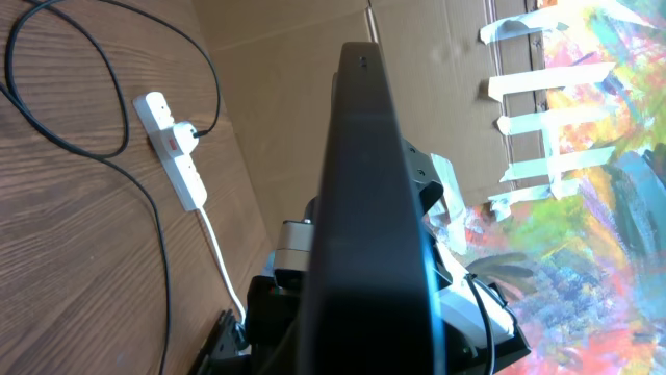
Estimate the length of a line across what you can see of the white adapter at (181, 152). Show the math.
Actual span ≈ 20.0 cm
Edge pixels: (152, 93), (205, 200)
Span in the image = √((205 - 152)² + (200 - 93)²) = 119 px
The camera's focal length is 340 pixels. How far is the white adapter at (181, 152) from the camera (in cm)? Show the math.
Depth = focal length × actual span / span in the image = 340 × 20.0 / 119 = 57.1 cm
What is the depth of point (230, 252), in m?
0.74
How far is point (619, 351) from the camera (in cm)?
109.4
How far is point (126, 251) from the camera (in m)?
0.43
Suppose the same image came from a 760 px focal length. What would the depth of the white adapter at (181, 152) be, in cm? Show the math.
Depth = focal length × actual span / span in the image = 760 × 20.0 / 119 = 127.7 cm
